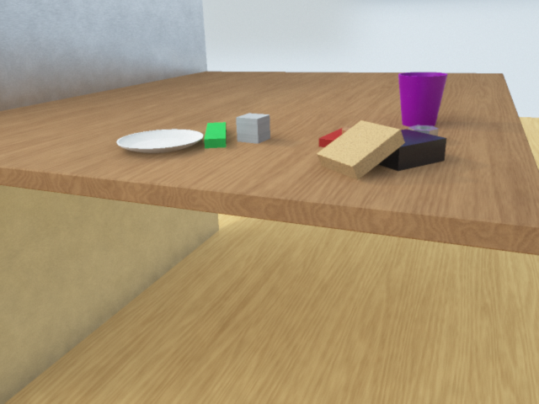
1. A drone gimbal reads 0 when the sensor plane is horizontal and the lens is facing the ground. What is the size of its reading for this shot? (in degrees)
70°
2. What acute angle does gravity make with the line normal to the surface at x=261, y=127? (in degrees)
90°
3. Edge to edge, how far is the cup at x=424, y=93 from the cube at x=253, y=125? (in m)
0.242 m
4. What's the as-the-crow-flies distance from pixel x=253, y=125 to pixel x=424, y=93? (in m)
0.298 m
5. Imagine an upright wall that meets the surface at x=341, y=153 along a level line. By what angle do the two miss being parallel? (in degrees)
64°
